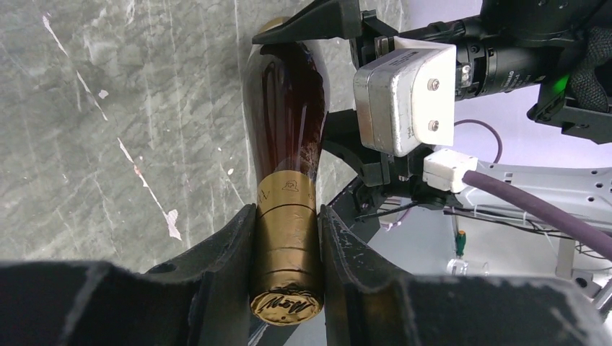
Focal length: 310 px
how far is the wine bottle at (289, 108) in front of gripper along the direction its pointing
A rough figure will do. The wine bottle: 64 millimeters.
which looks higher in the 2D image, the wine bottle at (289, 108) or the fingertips The wine bottle at (289, 108) is higher in the 2D image.
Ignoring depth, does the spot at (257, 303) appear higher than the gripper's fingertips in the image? No.
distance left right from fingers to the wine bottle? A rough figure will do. Roughly 4 millimeters left.
